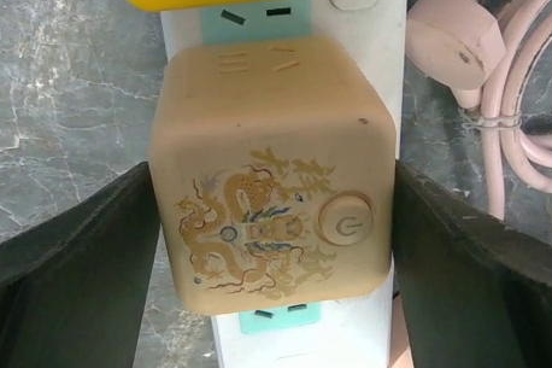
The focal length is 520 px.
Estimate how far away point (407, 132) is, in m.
0.223
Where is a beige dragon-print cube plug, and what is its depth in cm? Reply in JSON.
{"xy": [275, 138], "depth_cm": 11.3}
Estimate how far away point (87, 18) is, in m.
0.183
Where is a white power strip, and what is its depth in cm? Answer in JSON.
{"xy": [313, 355], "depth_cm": 22.9}
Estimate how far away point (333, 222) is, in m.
0.122
